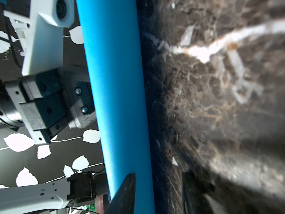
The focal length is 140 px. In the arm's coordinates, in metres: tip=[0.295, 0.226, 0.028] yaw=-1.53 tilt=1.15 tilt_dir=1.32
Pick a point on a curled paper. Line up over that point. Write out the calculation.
Curled paper: pixel (114, 78)
Spot straight below the gripper: (181, 169)
Offset right in the image ≈ -0.022 m
Offset up in the image ≈ 0.061 m
Image right, in the arm's axes = (cos(yaw), sin(yaw)) = (cos(-1.53), sin(-1.53)) = (0.041, -0.999)
Image up, in the arm's axes = (-sin(yaw), cos(yaw)) = (0.999, 0.041)
Move = offset right × image right + offset up × image up = -0.022 × (0.041, -0.999) + 0.061 × (0.999, 0.041) = (0.060, 0.024) m
New position = tip + move = (0.295, 0.226) + (0.060, 0.024) = (0.355, 0.250) m
Distance to move = √(0.060² + 0.024²) = 0.065 m
Lined up before moving (within 0.02 m)? 0.065 ≥ 0.02, so no
